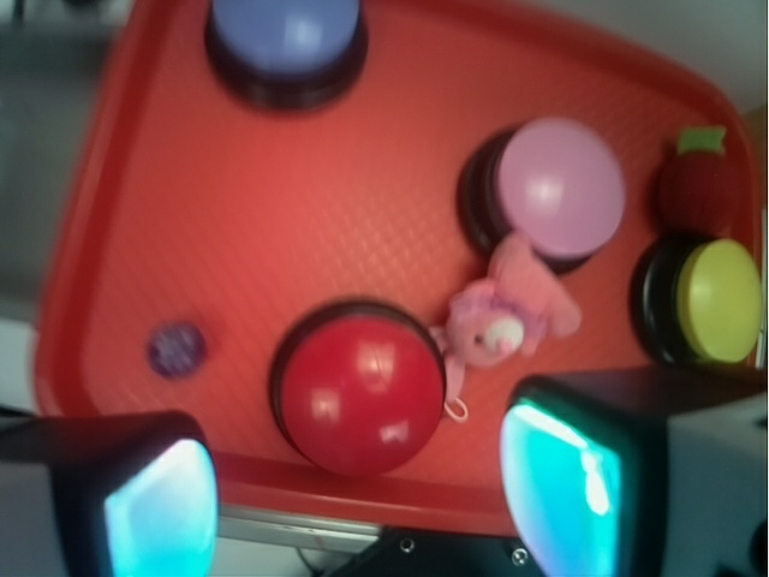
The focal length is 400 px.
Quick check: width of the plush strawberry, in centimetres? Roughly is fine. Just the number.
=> 4
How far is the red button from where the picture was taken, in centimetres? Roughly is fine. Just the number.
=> 16
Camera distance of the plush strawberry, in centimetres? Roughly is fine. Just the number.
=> 20
